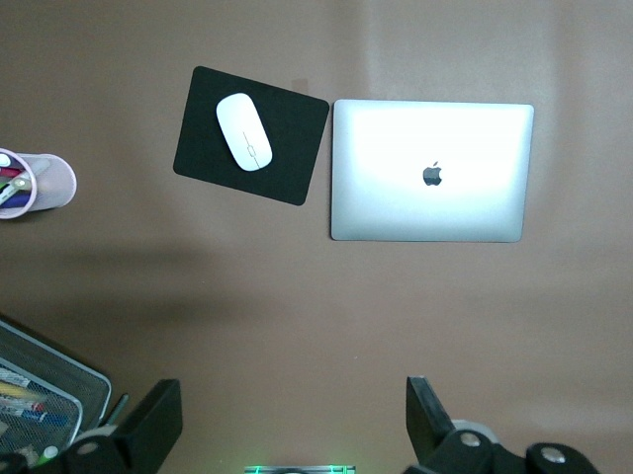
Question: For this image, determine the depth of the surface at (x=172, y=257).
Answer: 610 mm

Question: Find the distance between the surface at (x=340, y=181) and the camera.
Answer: 588 mm

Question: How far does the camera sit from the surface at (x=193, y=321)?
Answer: 629 mm

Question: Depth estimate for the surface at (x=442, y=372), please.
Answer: 653 mm

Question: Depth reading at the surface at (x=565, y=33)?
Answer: 562 mm

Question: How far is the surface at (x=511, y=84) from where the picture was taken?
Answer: 573 mm

